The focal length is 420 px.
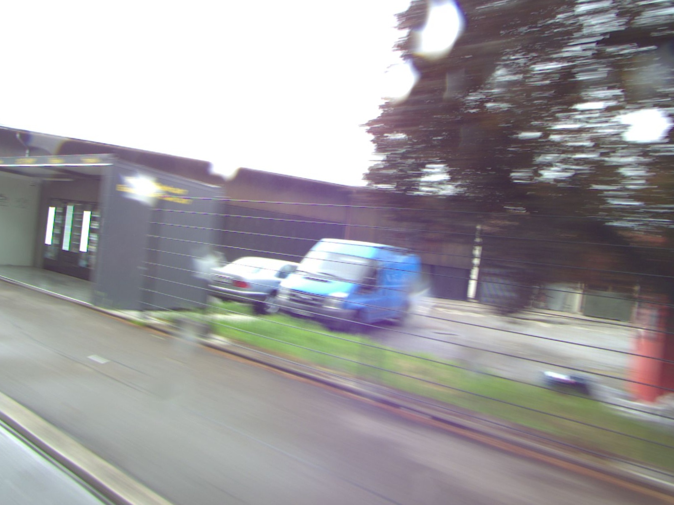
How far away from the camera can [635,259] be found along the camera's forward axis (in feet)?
17.2

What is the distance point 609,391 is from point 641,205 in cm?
438

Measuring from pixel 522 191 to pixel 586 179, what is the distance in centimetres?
146

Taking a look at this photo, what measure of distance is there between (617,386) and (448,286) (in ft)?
64.0

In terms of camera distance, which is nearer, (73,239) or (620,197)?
(620,197)

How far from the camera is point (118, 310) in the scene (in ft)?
24.0

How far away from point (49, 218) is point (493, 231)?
1152 centimetres

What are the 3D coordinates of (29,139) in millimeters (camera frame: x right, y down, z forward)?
(-16426, -5815, 22436)

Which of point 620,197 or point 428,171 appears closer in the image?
point 620,197

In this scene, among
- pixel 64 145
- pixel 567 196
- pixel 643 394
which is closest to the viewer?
pixel 567 196

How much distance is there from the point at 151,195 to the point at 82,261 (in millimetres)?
6554

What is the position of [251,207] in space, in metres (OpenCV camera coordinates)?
(-5.10, -2.56, 24.86)

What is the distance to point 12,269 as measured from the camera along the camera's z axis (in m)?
11.0

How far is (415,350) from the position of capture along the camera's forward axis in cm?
923

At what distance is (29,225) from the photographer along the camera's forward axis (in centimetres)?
1136

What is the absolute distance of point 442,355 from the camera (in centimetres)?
917

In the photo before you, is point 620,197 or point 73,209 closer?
point 620,197

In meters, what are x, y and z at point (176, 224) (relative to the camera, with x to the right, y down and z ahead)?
(-3.18, -0.54, 8.24)

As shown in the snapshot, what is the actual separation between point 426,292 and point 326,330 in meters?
19.5

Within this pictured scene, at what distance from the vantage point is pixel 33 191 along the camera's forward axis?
447 inches

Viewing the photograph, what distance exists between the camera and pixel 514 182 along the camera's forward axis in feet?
19.6

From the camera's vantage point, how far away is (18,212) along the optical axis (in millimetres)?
11128

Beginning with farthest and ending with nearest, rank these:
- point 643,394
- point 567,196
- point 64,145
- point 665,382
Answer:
point 64,145
point 643,394
point 665,382
point 567,196
